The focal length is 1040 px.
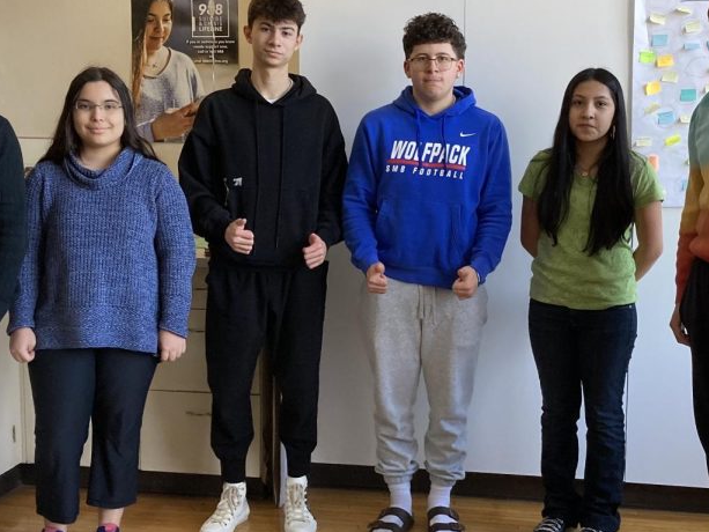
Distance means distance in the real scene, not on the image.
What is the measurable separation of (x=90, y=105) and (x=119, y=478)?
1.02m

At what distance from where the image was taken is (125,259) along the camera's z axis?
2.80 metres

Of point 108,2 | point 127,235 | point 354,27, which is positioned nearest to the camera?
point 127,235

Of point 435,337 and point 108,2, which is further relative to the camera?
point 108,2

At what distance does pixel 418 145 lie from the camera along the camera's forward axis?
3.07m

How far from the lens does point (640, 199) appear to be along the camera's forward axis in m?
2.88

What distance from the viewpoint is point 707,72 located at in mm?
3146

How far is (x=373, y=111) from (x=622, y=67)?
0.79m

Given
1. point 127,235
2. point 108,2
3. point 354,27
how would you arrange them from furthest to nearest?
point 108,2 > point 354,27 > point 127,235

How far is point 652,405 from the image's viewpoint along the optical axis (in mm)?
3302

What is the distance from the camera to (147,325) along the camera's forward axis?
2839 mm

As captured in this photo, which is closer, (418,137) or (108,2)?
(418,137)

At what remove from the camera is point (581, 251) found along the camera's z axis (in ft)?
9.50

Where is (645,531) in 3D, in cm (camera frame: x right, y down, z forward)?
(91, 83, 321)

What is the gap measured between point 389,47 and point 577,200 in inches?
33.9

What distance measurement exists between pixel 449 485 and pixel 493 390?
1.20 ft

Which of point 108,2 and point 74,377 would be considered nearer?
point 74,377

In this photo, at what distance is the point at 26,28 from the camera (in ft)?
13.7

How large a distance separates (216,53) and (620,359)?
1963 mm

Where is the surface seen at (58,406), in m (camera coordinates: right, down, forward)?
(-0.78, 0.37, 2.82)

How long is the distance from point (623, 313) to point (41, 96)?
98.7 inches

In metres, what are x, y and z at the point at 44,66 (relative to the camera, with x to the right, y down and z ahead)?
(-1.21, -0.78, 4.18)

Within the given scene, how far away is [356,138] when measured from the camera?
315 cm
